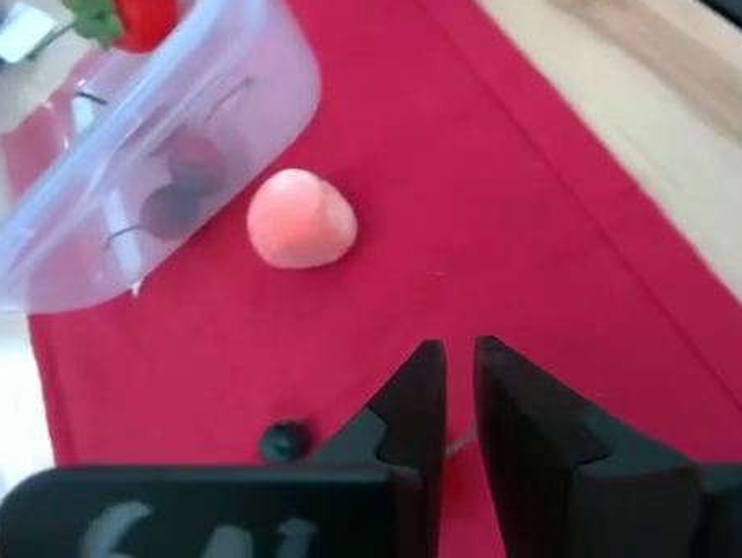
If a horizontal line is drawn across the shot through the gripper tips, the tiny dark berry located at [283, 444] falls below it.
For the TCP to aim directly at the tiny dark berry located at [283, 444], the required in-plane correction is 47 millimetres left and 49 millimetres down.
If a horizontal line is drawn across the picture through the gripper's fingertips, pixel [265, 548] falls below it.
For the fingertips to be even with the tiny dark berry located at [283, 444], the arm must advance 36 millimetres.
